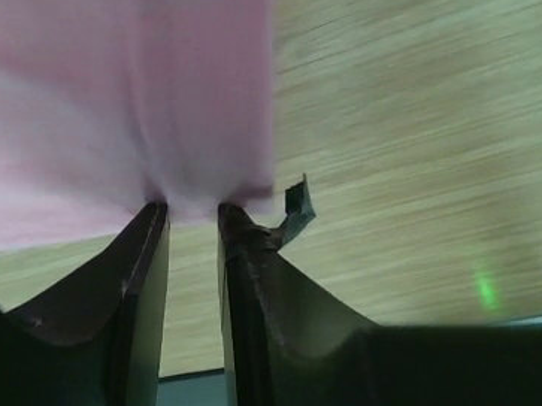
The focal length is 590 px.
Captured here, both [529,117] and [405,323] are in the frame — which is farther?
[405,323]

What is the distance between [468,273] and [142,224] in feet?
0.414

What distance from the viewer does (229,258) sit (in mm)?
112

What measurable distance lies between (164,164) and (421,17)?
64 mm

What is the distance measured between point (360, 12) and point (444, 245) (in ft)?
0.333

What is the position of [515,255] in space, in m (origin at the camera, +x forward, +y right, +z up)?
(0.199, 0.078, -0.016)

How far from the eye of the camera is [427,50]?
118 millimetres

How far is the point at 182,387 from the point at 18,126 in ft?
0.678

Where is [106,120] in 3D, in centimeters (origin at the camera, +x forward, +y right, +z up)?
(12.3, -3.6, 1.8)

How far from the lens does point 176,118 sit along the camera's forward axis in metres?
0.124

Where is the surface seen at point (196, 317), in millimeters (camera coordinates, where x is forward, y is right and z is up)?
(227, -29, -43)

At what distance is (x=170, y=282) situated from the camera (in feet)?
0.657

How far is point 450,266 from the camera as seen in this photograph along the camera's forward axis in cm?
20.2

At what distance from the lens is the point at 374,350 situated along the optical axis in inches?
1.40

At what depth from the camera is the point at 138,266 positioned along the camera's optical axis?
0.329ft

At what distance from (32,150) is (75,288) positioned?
53mm

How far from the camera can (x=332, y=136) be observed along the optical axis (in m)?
0.139

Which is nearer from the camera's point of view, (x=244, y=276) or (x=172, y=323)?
(x=244, y=276)

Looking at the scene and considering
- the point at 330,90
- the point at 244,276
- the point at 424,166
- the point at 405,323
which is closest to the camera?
the point at 244,276

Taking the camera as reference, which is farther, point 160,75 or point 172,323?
point 172,323

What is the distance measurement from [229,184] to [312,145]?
0.023m

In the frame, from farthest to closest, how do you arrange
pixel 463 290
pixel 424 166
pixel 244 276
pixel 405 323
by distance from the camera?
pixel 405 323
pixel 463 290
pixel 424 166
pixel 244 276

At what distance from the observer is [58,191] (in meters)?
0.142
